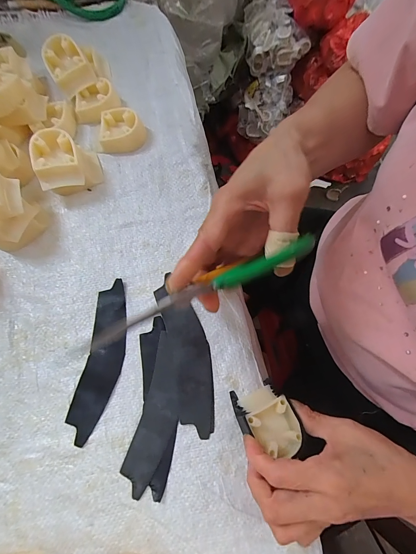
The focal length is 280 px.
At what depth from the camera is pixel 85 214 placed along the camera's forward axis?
0.33 meters

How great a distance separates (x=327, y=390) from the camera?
41.1cm

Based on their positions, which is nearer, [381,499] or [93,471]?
[381,499]

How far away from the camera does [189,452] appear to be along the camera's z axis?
24.0 centimetres

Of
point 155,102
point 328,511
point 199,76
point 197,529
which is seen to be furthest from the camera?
point 199,76

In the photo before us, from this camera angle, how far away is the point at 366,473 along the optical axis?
18.3 cm

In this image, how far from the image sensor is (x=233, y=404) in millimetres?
250

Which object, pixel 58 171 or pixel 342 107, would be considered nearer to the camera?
pixel 342 107

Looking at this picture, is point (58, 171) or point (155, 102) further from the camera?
point (155, 102)

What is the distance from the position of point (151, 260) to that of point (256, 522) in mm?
261

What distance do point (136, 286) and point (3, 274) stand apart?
0.15 metres

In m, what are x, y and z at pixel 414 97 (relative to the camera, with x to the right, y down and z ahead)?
(0.169, -0.145, 0.240)

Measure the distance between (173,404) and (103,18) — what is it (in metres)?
0.54

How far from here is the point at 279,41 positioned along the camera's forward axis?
3.167 ft

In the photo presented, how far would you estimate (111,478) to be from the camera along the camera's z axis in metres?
0.23

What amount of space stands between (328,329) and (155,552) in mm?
264

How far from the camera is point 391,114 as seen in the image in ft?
0.84

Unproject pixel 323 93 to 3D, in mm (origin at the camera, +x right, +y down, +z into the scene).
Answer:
(108, -167, 274)

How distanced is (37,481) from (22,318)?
0.502ft

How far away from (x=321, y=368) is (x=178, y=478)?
27.6cm

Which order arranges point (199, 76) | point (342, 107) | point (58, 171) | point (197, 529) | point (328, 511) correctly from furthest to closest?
point (199, 76) > point (58, 171) > point (342, 107) > point (197, 529) > point (328, 511)

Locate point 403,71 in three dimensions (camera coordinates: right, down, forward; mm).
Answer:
(151, -156, 226)

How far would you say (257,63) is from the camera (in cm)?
101.6
